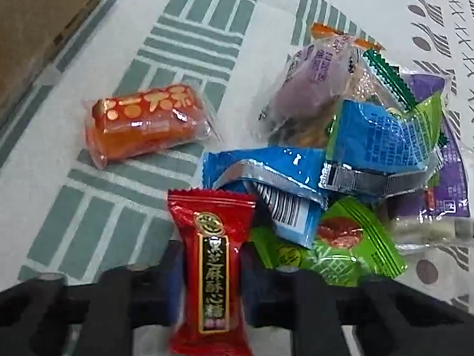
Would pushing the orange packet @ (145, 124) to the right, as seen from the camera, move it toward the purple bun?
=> yes
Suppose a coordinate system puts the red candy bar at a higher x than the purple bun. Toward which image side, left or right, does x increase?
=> left
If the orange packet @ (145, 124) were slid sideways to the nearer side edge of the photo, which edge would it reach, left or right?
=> left
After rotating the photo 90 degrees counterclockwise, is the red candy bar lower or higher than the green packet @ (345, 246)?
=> lower
